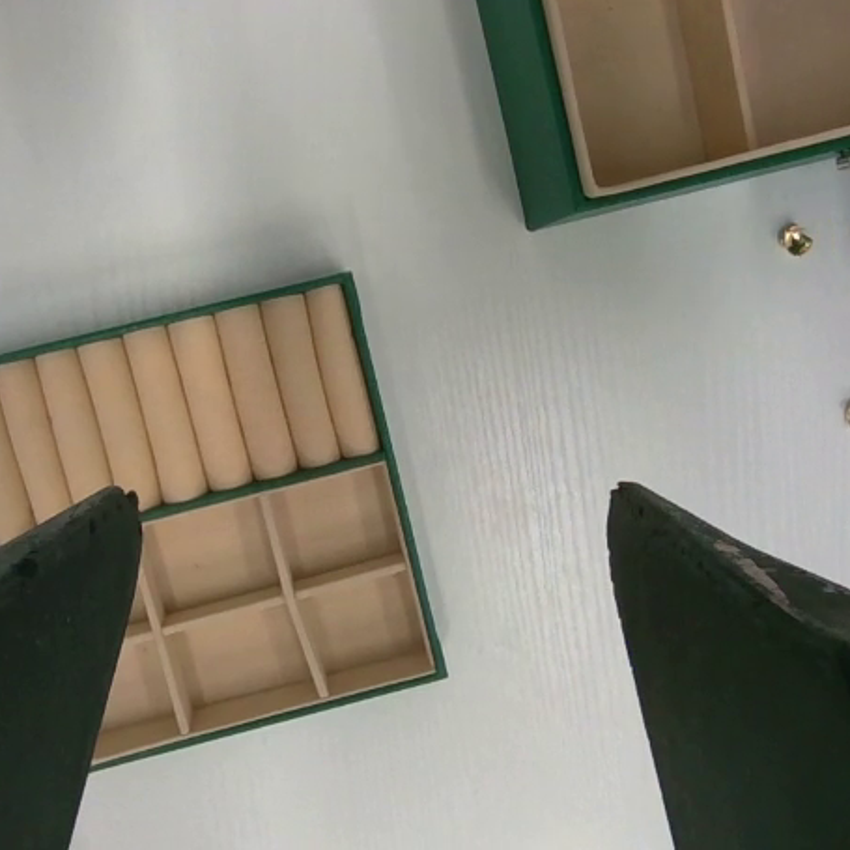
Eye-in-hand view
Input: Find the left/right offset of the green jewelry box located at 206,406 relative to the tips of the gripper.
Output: 59 millimetres to the left
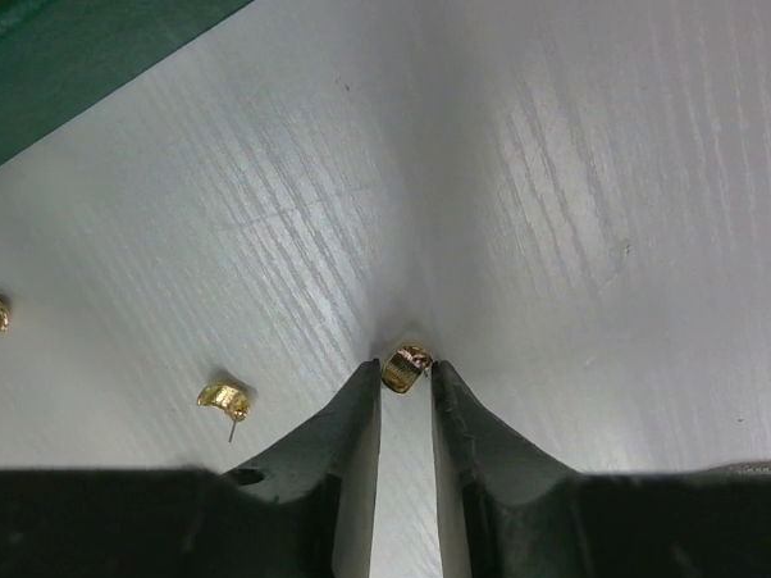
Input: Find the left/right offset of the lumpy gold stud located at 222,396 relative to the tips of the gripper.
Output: 51 millimetres to the left
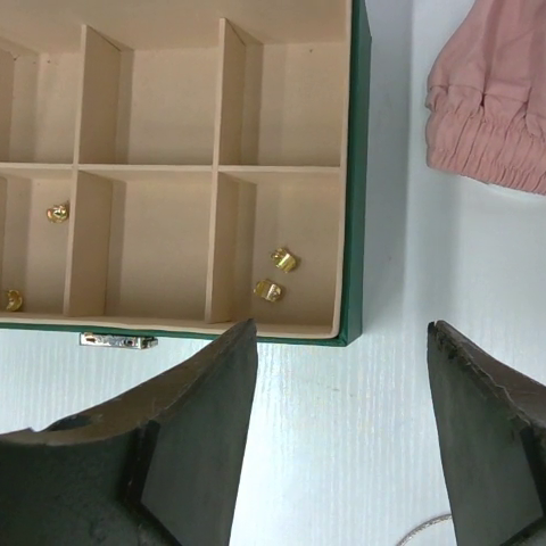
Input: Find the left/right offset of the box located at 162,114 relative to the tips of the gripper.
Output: 108 millimetres to the left
